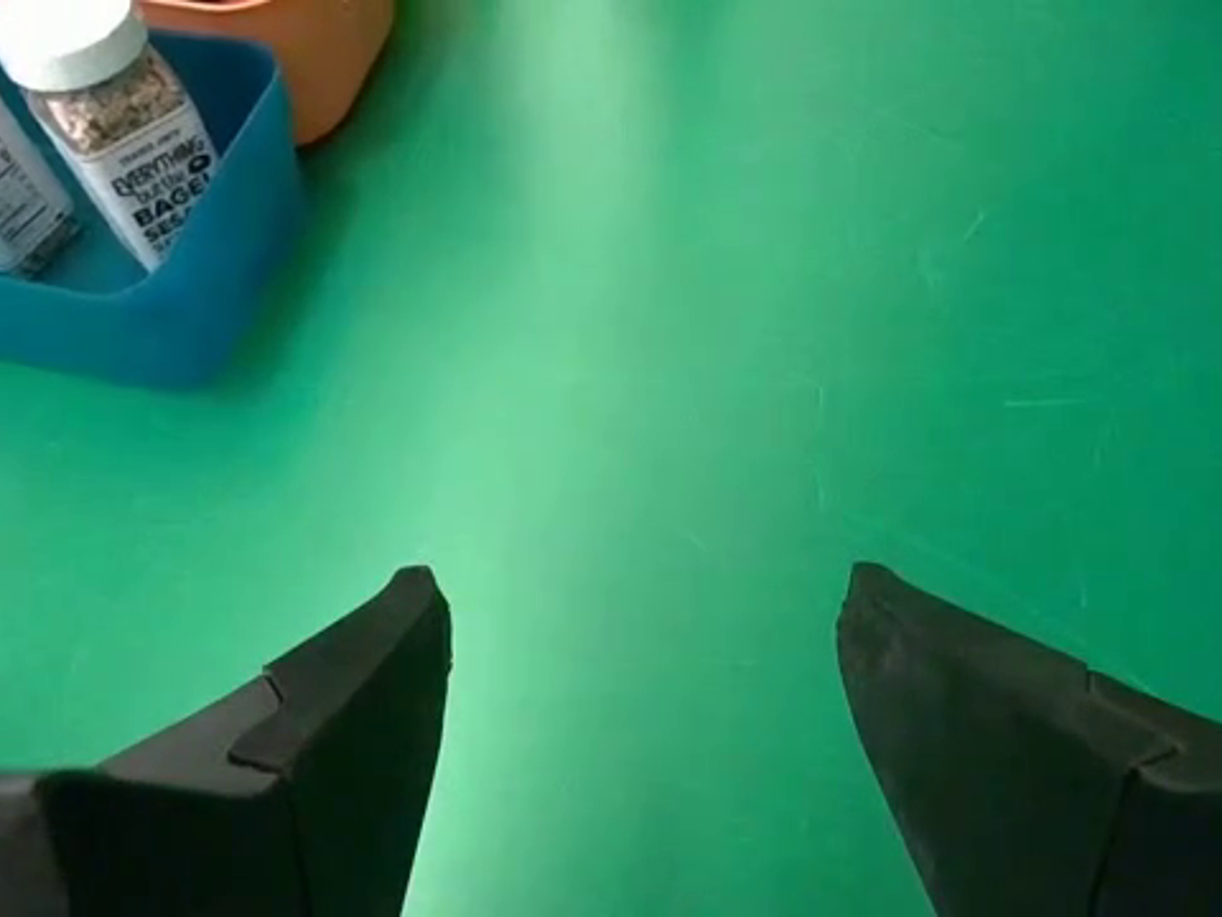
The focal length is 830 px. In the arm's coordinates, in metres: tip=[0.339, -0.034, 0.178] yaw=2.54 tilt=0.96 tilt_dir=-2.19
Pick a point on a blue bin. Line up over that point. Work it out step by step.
Blue bin: at (49, 317)
Spot straight below the gripper: (592, 844)
Offset right in the image: about -0.180 m
Offset up in the image: about 0.149 m
Image right, in the arm's axes = (cos(yaw), sin(yaw)) = (cos(2.54), sin(2.54)) = (-0.824, 0.566)
Image up, in the arm's axes = (-sin(yaw), cos(yaw)) = (-0.566, -0.824)
Move = offset right * image right + offset up * image up = -0.180 * (-0.824, 0.566) + 0.149 * (-0.566, -0.824) = (0.064, -0.225) m
Target = tip + move = (0.339, -0.034) + (0.064, -0.225) = (0.403, -0.259) m
Length of the move = sqrt(0.064^2 + (-0.225)^2) = 0.234 m
Lined up to begin with (within 0.02 m)? 0.234 >= 0.02, so no
